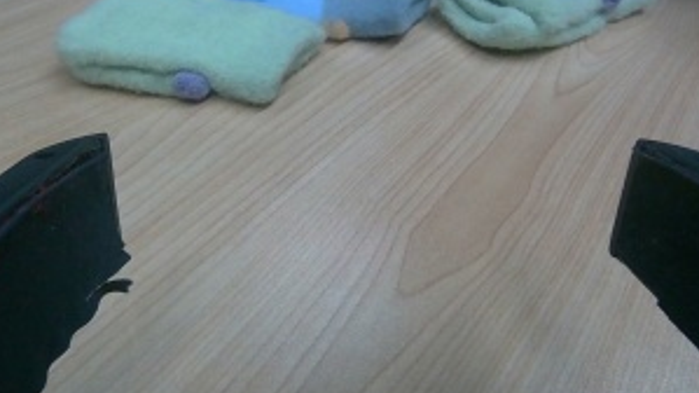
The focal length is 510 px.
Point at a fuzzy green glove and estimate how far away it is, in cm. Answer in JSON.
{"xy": [520, 3], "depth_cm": 24.3}
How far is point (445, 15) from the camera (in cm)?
26.5
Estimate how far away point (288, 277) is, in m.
0.151
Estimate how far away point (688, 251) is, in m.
0.074
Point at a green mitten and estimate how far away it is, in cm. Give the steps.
Position in the image: (162, 40)
Edges: (65, 25), (305, 61)
Span in pixels = sqrt((305 - 65)**2 + (61 - 25)**2) = 243 px
Actual span ~ 11.1 cm
Distance from the camera = focal length * actual span / span in pixels = 510 * 11.1 / 243 = 23.3 cm
